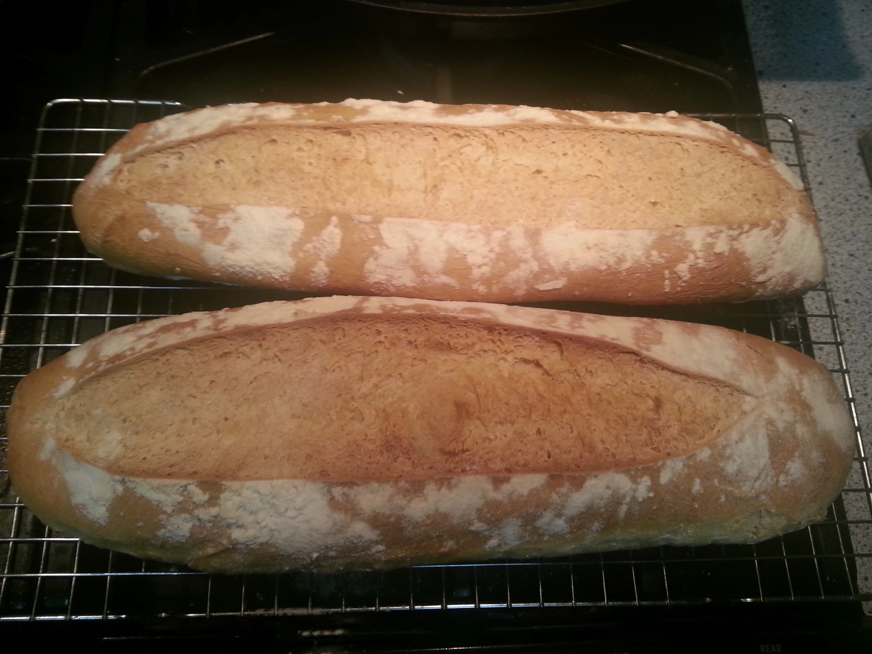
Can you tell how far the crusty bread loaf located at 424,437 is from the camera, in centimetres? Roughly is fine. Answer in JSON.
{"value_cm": 26}
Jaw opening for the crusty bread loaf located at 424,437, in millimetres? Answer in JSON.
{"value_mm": 114}
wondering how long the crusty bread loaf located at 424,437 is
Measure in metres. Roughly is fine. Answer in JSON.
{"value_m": 0.38}
